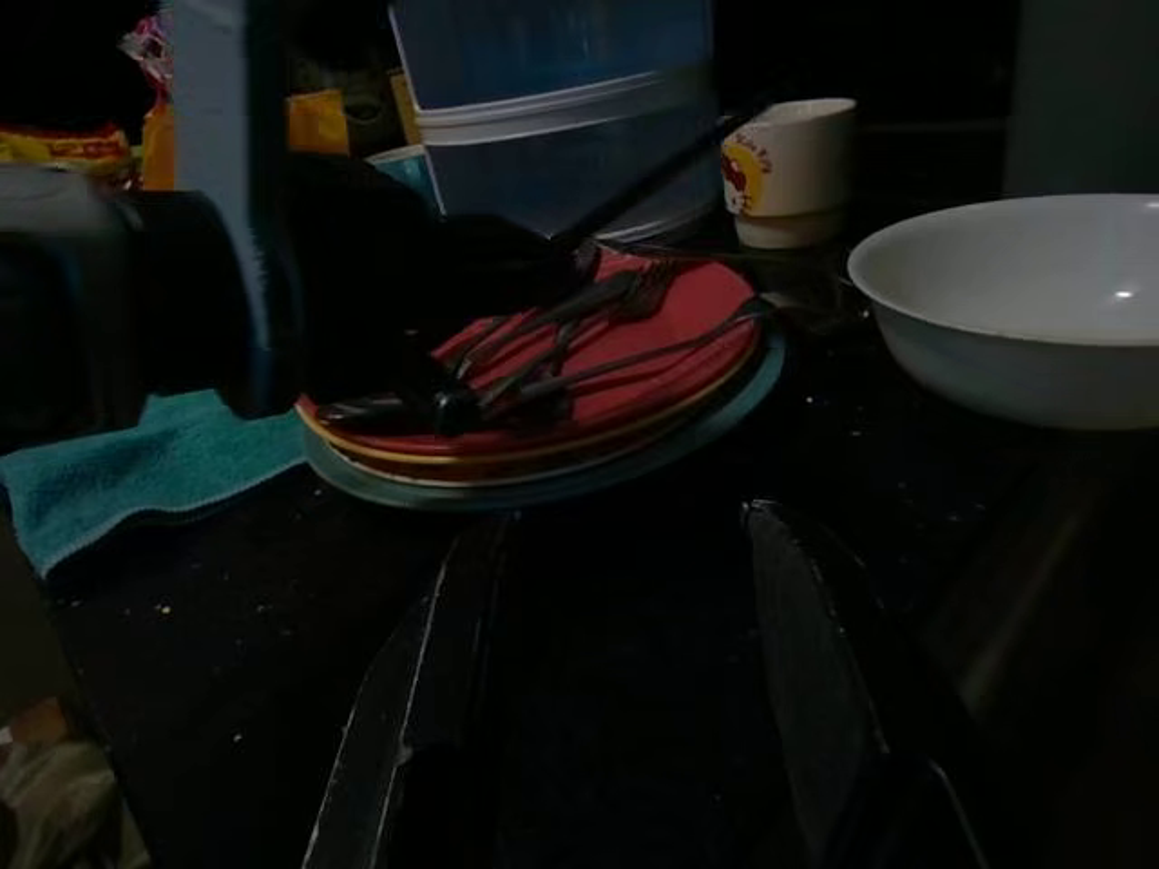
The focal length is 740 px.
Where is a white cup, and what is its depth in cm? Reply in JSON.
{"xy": [786, 162], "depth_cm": 44.7}
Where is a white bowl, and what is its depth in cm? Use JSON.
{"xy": [1016, 306], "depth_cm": 31.4}
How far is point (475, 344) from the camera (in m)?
0.350
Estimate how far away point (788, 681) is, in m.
0.086
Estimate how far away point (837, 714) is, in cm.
7.2
